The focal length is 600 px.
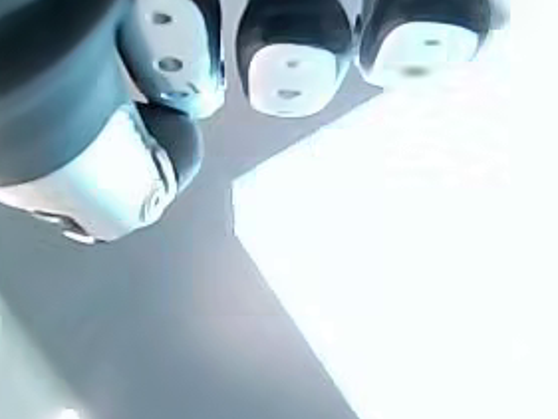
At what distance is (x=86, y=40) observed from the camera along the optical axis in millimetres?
64

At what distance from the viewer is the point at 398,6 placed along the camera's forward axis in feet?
0.355

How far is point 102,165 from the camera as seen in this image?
0.090m

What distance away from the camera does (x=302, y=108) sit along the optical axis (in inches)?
4.91

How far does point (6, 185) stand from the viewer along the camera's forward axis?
81 mm

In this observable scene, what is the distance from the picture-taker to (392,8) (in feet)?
0.358

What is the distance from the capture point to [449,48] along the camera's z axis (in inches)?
4.39

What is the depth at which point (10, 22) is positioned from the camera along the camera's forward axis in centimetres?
5.8

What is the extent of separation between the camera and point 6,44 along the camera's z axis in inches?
2.31
